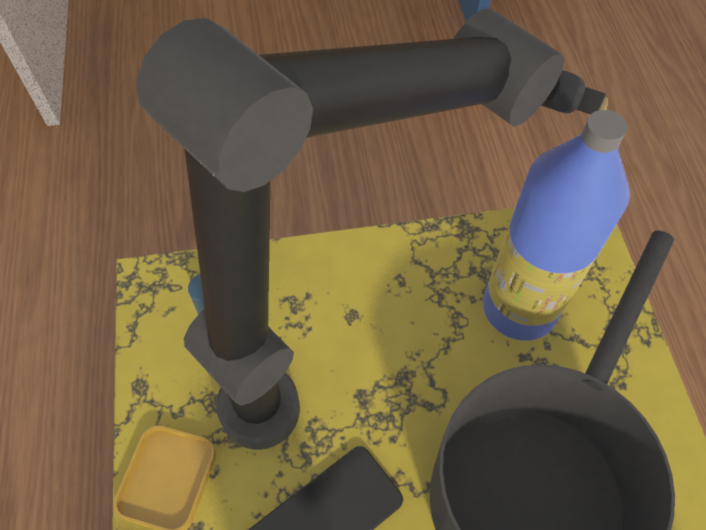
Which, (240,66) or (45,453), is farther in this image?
(45,453)

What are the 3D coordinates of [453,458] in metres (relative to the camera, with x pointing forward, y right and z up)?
(0.711, 0.103, -0.199)

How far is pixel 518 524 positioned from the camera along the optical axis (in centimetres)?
67.9

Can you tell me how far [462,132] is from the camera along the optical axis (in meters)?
1.865

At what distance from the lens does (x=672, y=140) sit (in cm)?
185.4

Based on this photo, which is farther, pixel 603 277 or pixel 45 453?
pixel 45 453

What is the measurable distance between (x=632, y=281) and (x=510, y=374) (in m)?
0.153

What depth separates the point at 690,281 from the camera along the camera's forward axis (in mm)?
1640

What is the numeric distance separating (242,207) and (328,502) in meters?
0.388

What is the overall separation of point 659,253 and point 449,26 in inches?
61.56

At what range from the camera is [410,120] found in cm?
188.6

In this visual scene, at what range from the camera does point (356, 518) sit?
678mm

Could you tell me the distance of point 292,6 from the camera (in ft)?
6.927

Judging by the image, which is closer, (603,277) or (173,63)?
(173,63)

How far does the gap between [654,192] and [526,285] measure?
49.48 inches

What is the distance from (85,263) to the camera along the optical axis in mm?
1657

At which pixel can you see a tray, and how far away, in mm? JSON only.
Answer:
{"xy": [165, 479], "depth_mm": 701}

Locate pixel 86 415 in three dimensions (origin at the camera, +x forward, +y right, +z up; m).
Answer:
(1.471, -0.565, -0.319)
